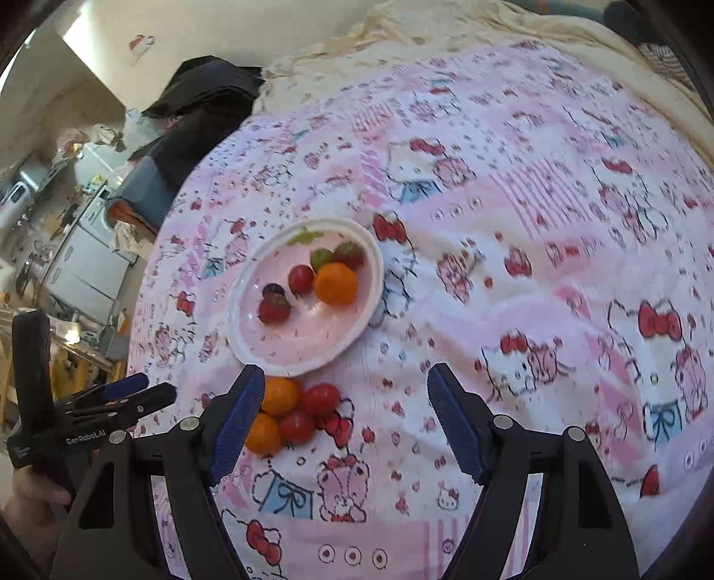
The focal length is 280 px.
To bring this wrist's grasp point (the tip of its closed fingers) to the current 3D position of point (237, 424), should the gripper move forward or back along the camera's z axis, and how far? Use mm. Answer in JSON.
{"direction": "back", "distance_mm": 47}

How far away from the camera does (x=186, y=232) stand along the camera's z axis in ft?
1.518

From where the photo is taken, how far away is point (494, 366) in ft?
0.577

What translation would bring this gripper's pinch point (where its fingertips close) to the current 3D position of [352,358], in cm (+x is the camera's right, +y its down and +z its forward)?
(0.5, 2.0, 11.7)

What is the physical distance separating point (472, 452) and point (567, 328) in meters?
0.164

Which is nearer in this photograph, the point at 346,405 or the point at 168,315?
the point at 346,405

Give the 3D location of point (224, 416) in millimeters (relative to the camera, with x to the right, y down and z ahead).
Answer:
(-39, 39, 77)

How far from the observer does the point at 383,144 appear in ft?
1.246

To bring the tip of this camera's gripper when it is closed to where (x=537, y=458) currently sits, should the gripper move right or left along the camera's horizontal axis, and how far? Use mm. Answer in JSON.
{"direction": "right", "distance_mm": 55}

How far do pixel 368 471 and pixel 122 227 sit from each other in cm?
102.5

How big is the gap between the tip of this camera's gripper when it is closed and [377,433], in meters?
0.107

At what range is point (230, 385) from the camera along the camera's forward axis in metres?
0.285

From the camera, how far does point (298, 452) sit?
0.218 metres

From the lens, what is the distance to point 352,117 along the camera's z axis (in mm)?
466

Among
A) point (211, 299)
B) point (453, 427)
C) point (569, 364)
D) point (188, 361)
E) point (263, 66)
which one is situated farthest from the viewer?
point (263, 66)

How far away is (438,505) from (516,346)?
0.131 m

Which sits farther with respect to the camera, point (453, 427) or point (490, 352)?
point (490, 352)

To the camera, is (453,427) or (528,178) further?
(528,178)

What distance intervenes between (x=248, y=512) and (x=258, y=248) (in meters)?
0.314

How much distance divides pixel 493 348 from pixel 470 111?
0.382m

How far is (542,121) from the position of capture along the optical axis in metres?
0.265

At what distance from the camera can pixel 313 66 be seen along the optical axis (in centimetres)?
90.6

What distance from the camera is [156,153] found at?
533mm

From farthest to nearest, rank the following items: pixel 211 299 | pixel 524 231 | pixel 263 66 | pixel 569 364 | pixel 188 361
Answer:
pixel 263 66
pixel 211 299
pixel 188 361
pixel 524 231
pixel 569 364

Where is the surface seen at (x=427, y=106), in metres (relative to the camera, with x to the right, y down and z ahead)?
(0.145, -0.336, 0.386)

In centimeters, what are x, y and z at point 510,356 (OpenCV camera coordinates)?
(12.3, 4.5, 17.5)

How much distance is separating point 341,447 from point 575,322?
0.219m
